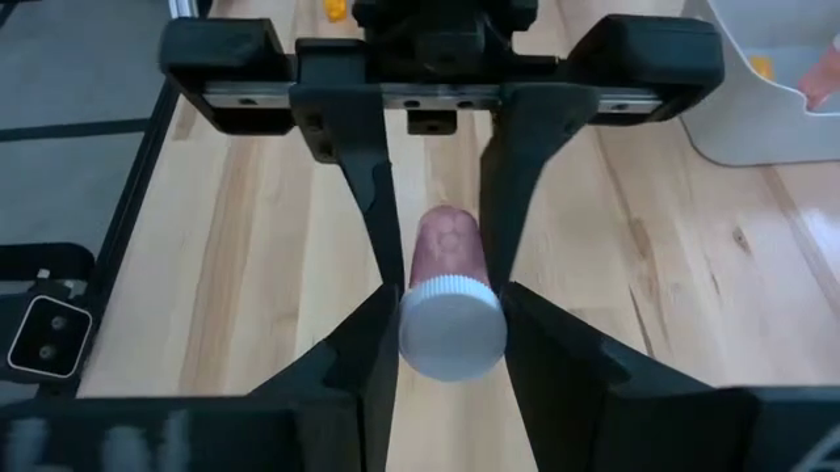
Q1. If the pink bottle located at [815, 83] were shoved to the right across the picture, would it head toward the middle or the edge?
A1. The edge.

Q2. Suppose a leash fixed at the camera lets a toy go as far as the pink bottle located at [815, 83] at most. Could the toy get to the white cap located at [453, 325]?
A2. Yes.

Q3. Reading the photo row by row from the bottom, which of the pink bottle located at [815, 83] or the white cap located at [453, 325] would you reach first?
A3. The white cap.

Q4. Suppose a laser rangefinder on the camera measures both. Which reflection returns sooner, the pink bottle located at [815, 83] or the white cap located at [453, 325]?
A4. The white cap.

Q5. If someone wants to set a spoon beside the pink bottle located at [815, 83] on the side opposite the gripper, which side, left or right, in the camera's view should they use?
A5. Right.

